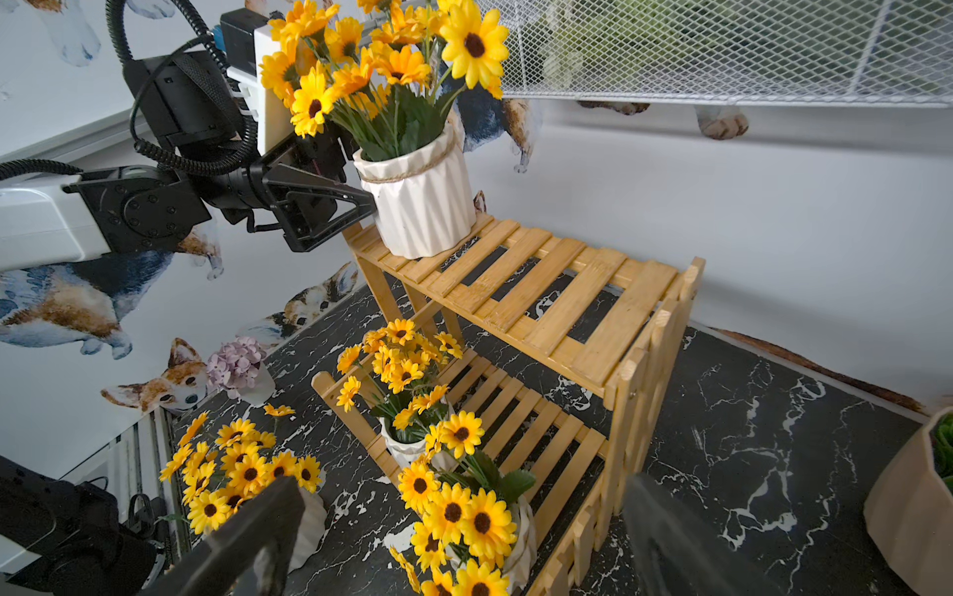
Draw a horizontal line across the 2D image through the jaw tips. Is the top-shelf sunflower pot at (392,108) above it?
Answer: yes
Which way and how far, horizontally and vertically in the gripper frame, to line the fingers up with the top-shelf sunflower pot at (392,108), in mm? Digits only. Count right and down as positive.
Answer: -51, -96
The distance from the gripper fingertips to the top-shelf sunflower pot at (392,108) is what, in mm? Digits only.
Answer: 227
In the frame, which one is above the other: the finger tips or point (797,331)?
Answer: point (797,331)
